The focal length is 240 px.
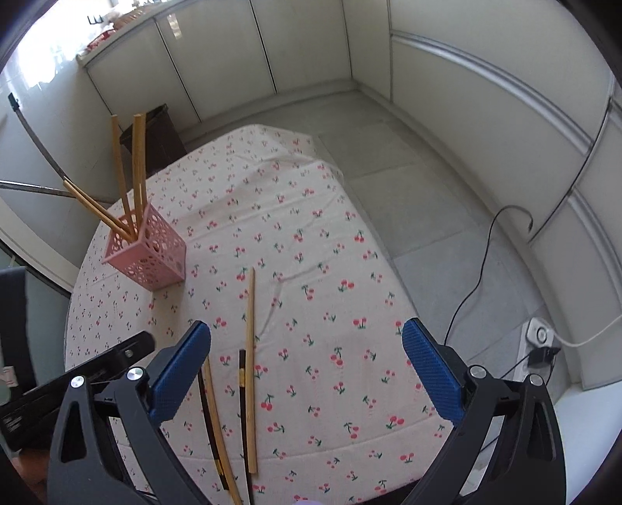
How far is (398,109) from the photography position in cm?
79.1

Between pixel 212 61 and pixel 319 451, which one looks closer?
pixel 319 451

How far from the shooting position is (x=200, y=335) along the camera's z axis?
9.7 cm

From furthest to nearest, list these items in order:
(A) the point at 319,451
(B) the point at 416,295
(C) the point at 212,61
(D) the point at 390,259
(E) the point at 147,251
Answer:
(C) the point at 212,61 > (D) the point at 390,259 > (B) the point at 416,295 > (E) the point at 147,251 > (A) the point at 319,451

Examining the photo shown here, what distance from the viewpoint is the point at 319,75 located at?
0.94m

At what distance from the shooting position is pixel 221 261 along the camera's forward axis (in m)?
0.30

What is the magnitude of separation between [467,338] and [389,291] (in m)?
0.34

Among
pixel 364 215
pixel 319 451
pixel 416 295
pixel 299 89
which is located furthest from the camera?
pixel 299 89

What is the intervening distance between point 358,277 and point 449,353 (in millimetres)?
183

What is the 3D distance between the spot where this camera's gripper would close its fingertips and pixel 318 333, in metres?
0.12

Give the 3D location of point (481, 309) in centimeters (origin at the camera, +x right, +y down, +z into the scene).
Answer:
(40.3, 12.1, 43.8)

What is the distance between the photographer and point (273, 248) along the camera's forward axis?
0.977 feet

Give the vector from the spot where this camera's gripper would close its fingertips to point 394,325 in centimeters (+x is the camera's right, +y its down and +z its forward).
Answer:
(8.8, 3.3, 9.5)

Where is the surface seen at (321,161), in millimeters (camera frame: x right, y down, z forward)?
(25, -161, 380)

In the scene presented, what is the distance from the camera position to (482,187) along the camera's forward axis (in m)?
0.54

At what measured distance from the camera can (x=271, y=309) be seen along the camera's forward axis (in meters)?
0.26

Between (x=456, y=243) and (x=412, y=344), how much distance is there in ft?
1.82

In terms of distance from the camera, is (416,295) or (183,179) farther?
(416,295)

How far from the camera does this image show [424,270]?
1.692ft

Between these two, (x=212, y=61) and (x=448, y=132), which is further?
(x=212, y=61)

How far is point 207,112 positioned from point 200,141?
6.06 inches

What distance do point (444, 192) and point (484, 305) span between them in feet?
1.17

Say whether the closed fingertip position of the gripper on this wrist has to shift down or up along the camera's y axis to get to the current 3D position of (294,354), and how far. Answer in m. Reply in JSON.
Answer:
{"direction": "down", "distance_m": 0.063}

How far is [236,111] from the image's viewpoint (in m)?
1.00

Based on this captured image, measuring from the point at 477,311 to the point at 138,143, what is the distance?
0.67 m

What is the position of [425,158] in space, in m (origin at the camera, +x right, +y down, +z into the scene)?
(0.407, -0.338, 0.703)

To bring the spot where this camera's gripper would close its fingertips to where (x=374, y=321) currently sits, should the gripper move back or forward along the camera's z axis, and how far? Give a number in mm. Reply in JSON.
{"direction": "forward", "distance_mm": 101}
